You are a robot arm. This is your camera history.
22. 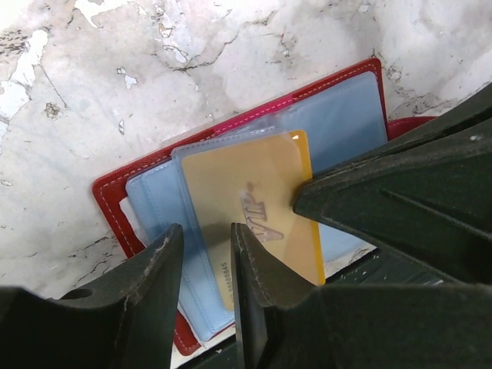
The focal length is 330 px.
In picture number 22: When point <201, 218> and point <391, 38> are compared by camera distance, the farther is point <391, 38>.
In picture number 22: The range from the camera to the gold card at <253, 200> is 15.2 centimeters.
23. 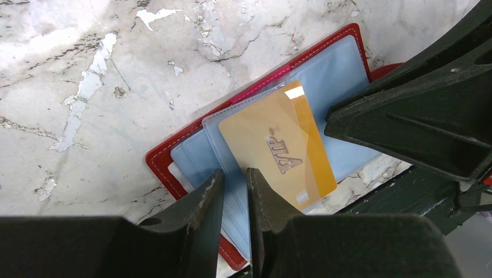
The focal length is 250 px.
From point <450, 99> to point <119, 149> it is 16.9 centimeters.
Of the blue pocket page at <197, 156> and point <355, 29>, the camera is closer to the blue pocket page at <197, 156>.
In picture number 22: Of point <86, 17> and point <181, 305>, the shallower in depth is point <86, 17>.
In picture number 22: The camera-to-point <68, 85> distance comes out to 11.8 centimeters.
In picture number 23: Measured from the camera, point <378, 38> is 18.4 centimeters away.
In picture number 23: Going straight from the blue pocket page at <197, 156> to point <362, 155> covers 13.1 centimeters.
